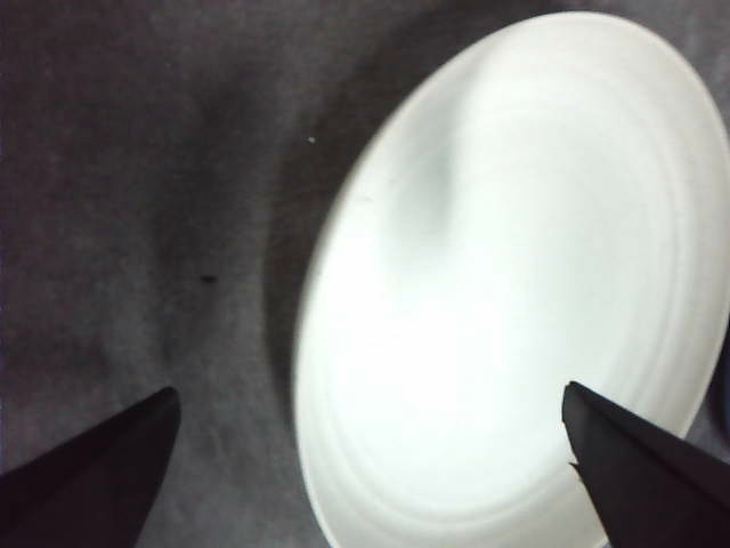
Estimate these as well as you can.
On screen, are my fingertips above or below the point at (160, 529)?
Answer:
above
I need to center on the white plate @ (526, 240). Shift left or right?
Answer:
right
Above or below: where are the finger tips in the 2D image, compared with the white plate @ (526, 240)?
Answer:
below
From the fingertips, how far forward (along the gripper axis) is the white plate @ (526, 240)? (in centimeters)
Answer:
8.3
